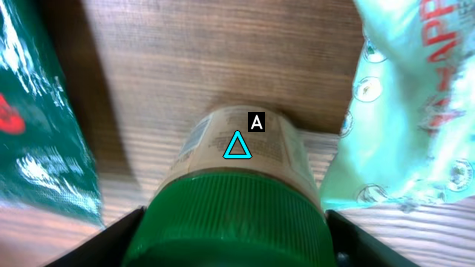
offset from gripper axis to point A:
0.001 metres to the right; 0.028 metres up
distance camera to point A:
0.093 metres
